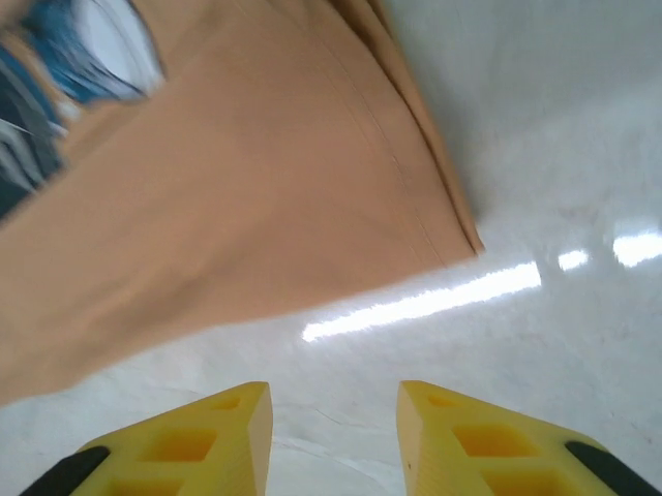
Checking: how far is the spot at pixel x=253, y=430 from my camera right now? Answer: 2.9 in
What depth does the camera see the t-shirt seen at x=238, y=187 at? Answer: 6.5 in
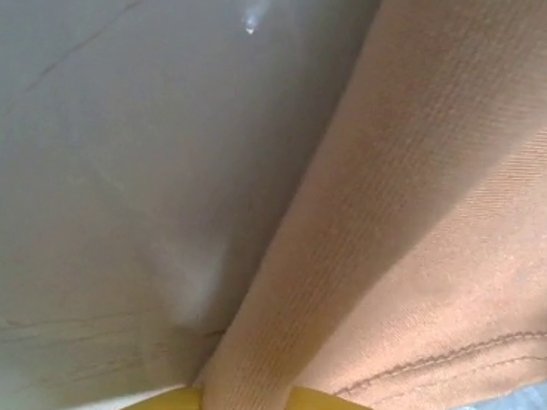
Checking: how far is the spot at pixel x=243, y=233 from my camera right now? Answer: 2.9 in
What depth does the camera see the cloth seen at x=395, y=225 at? Answer: 2.7 in
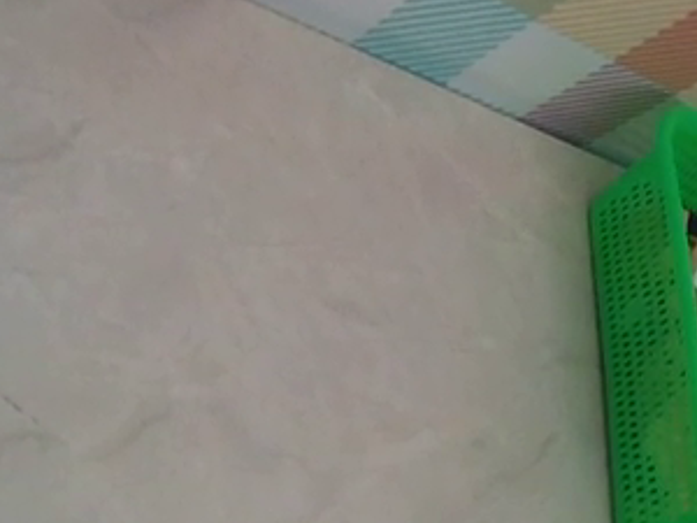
Checking: how far is the spot at pixel x=626, y=194 from my camera right now? Answer: 26.2 in
What depth does the camera see the basket seen at x=640, y=340 at? Answer: 24.0 in
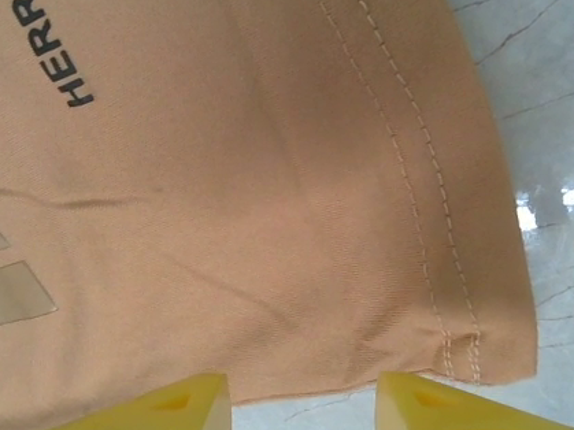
Checking: how far is the tan shirt seen at x=203, y=141 from my camera right now? Answer: 4.3 in
What depth does the camera see the spot at pixel x=111, y=228 at? Answer: 5.0 in
